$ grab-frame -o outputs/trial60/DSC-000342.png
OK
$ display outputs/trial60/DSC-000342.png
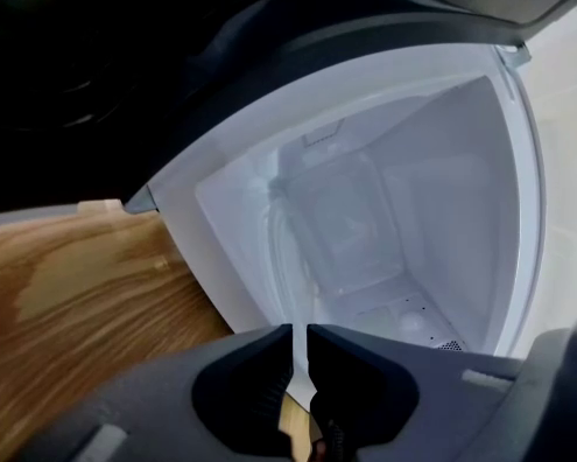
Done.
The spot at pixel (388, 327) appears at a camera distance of 25.7 cm.
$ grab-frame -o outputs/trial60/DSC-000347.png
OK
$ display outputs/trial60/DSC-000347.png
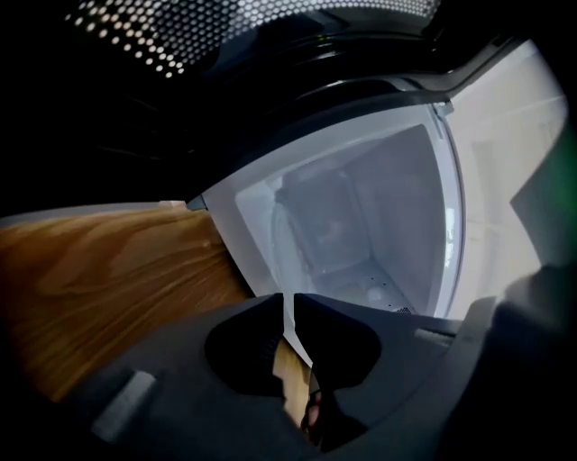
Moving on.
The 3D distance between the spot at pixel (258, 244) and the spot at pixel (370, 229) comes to 34.0 cm.
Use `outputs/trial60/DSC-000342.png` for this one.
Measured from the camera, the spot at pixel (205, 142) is 8.1 cm away.
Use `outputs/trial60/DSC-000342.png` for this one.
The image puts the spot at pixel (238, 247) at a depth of 9.8 cm.
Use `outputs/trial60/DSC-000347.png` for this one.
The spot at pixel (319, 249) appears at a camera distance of 41.9 cm.
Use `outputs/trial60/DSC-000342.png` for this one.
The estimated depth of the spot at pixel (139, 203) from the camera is 8.7 cm.
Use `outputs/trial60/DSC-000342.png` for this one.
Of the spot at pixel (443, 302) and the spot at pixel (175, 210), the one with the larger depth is the spot at pixel (443, 302).
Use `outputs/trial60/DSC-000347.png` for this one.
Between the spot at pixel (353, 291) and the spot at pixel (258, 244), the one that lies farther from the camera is the spot at pixel (353, 291).
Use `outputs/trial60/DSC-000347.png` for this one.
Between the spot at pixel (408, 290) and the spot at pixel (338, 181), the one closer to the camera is the spot at pixel (408, 290).
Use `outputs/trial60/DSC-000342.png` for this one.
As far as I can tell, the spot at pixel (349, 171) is 33.0 cm from the camera.
